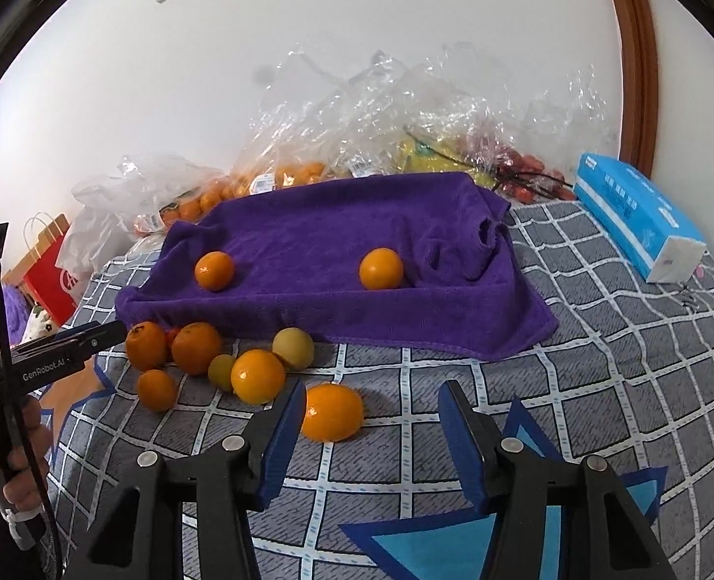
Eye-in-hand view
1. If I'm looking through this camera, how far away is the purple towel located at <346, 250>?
The camera is 28.2 centimetres from the purple towel located at <346, 250>.
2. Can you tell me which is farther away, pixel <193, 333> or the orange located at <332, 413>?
Pixel <193, 333> sits farther back.
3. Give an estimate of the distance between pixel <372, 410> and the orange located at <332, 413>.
My estimate is 3.0 centimetres.
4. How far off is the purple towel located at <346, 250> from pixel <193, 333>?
I'd say 15.4 centimetres.
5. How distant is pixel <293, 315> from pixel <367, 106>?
Best guess: 33.1 centimetres.
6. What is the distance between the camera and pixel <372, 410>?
Its depth is about 15.9 centimetres.
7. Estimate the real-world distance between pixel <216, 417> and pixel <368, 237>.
roughly 21.0 centimetres
